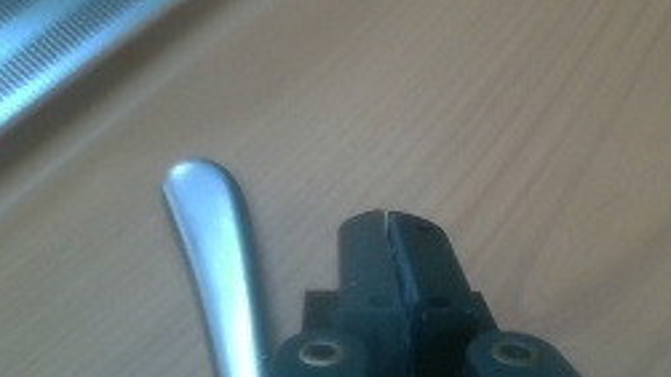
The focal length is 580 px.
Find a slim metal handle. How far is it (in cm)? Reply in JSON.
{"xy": [209, 252], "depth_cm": 13.8}
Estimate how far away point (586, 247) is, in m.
0.14
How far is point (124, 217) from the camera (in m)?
0.14
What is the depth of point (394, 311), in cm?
7.8
